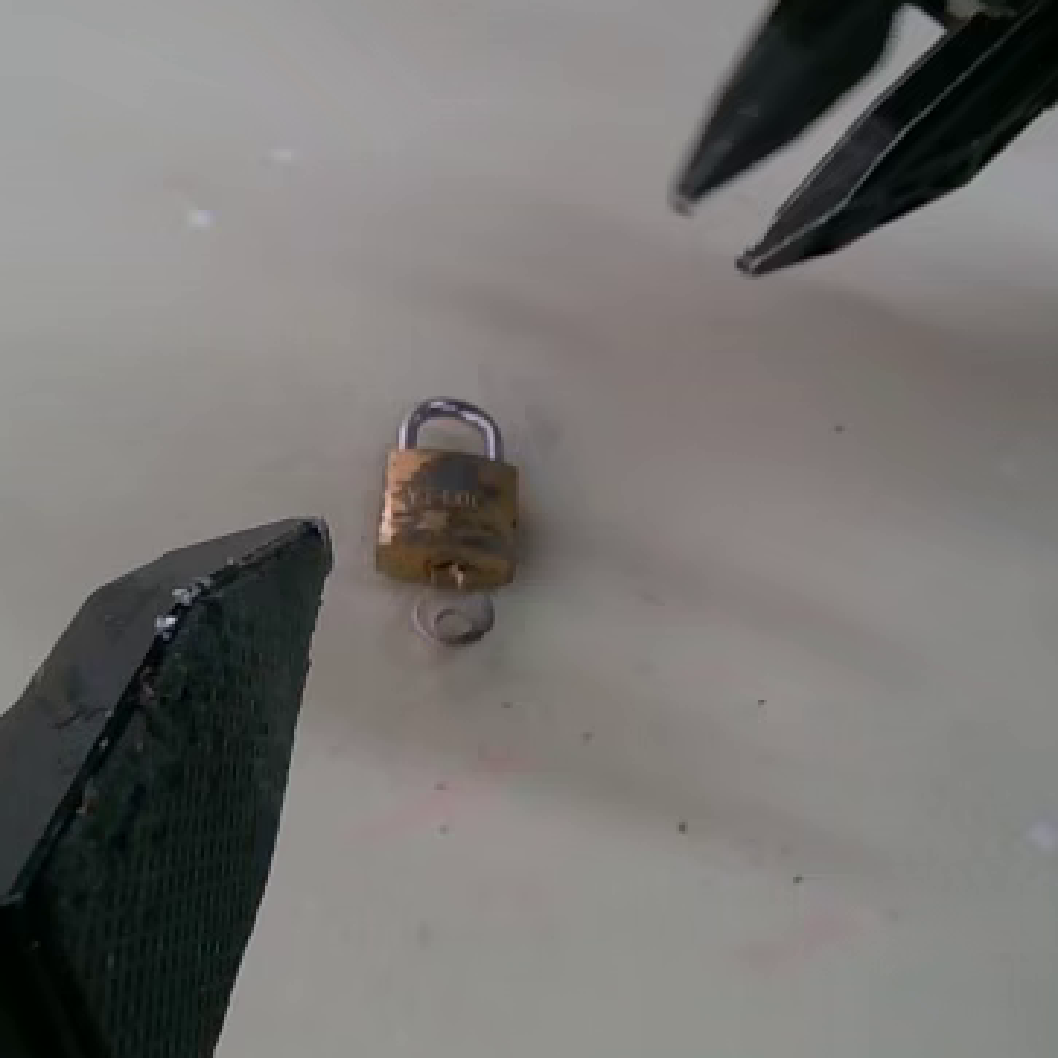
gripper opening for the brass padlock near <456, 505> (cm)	2.3
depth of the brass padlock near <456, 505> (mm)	197
